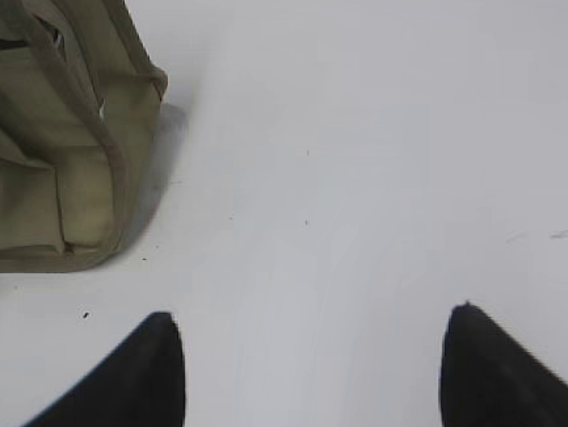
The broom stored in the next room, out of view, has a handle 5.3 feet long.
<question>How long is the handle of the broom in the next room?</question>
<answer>The broom's handle is 5.3 feet long.</answer>
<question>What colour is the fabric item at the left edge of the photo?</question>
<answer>The fabric item is olive green.</answer>
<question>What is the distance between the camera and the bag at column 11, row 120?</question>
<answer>Around 36.7 cm.</answer>
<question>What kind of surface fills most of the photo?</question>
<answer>A plain, pale surface with a few small marks</answer>
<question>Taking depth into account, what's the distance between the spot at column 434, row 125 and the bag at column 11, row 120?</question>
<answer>Around 27.9 cm.</answer>
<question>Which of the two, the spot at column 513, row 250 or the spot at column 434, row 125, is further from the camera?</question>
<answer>The spot at column 434, row 125.</answer>
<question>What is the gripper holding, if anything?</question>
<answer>Nothing, the gripper is empty</answer>
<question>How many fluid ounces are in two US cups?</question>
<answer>16 fluid ounces</answer>
